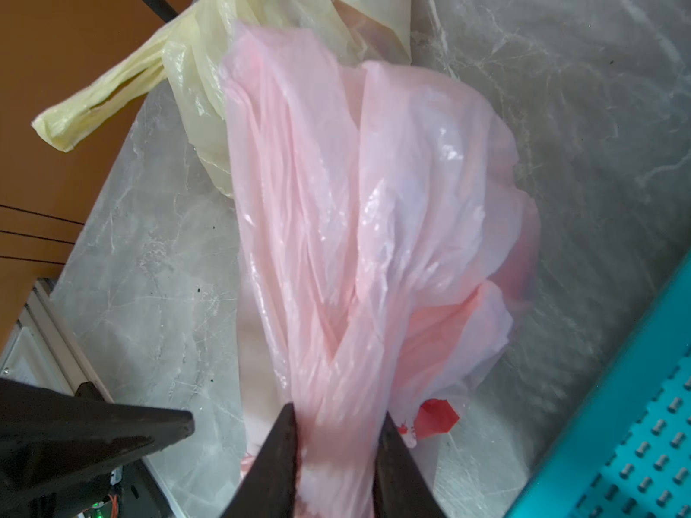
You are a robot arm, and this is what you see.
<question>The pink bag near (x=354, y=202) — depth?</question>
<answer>82 mm</answer>
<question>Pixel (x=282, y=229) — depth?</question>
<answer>85 mm</answer>
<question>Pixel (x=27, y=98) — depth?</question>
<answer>357 mm</answer>
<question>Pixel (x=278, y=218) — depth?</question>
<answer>86 mm</answer>
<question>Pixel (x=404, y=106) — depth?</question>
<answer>82 mm</answer>
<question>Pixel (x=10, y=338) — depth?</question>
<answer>460 mm</answer>
